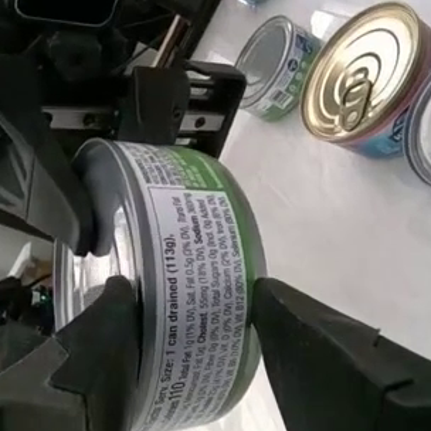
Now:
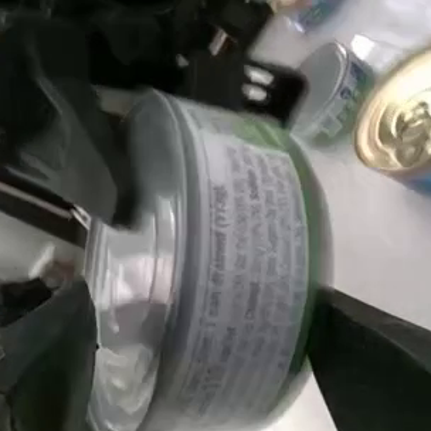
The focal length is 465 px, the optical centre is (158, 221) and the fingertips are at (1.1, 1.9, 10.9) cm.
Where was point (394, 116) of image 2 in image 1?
[337, 83]
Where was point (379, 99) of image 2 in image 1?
[322, 68]
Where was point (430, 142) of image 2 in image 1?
[370, 106]
